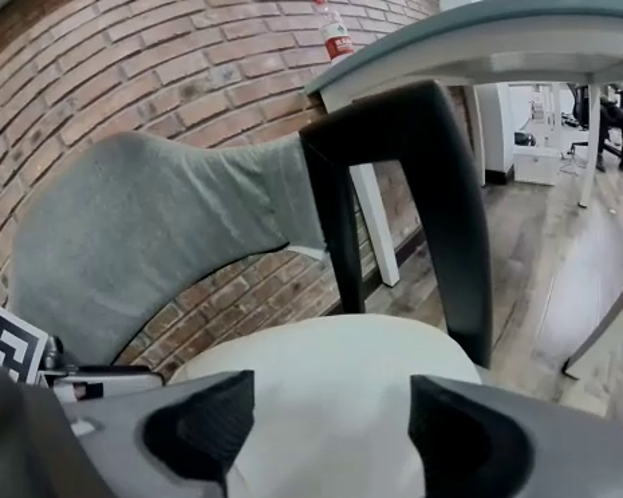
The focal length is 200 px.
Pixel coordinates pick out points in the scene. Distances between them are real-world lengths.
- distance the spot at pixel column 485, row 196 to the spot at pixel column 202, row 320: 1609 millimetres
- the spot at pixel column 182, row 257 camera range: 255 millimetres
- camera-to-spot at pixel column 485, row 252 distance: 93 millimetres
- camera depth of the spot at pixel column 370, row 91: 397 millimetres
